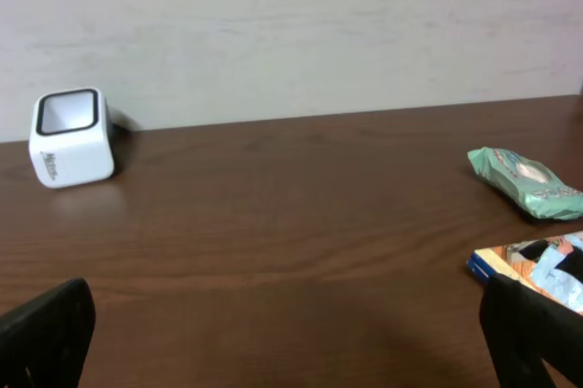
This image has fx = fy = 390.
### How far ahead of your fingertips is the pale green packet, counting only the way the gripper faces? Round it. Reply in plain English.
It's 29 cm.

### Where does the pale green packet sit, left or right, with respect to the gripper? Reply in plain English.
Right, I think.

